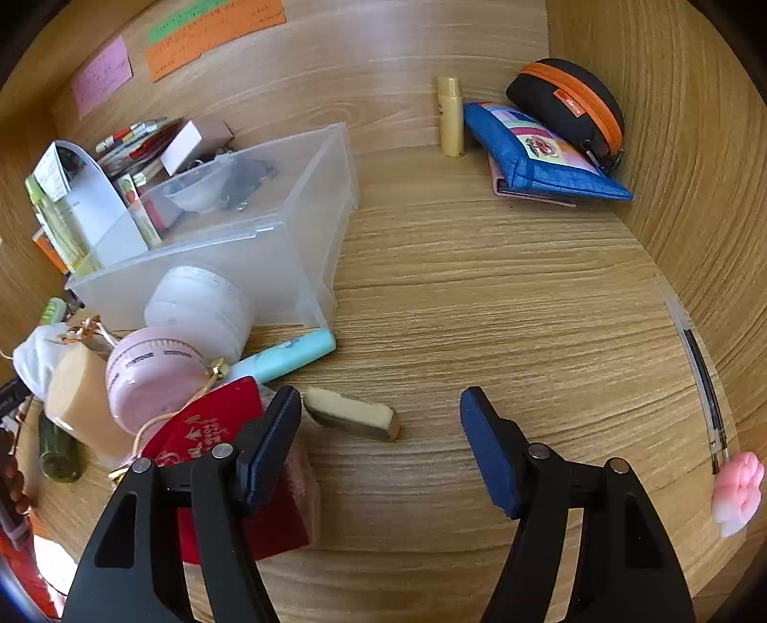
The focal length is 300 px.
Input: Give your best guess for how wide the turquoise pen is.
Output: Edge to edge, the turquoise pen spans 1.6 centimeters.
Input: Which is the more faraway one, the pink jar @ [154, 379] or the yellow tube?
Output: In this photo, of the pink jar @ [154, 379] and the yellow tube, the more distant one is the yellow tube.
